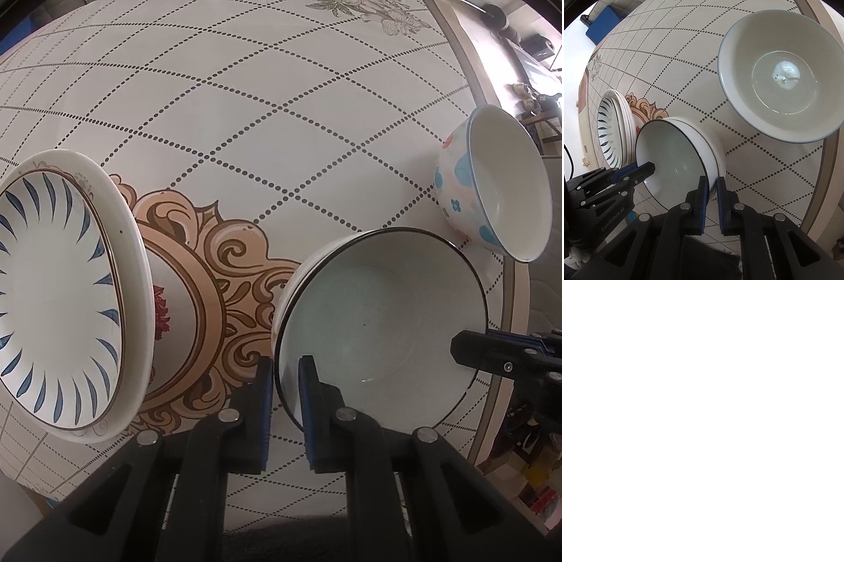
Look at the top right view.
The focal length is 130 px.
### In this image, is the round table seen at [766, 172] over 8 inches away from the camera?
No

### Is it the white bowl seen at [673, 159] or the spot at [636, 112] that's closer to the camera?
The white bowl seen at [673, 159]

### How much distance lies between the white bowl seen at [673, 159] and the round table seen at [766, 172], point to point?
4.9 inches

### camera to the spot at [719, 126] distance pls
6.7 inches

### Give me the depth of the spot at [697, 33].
5.9 inches

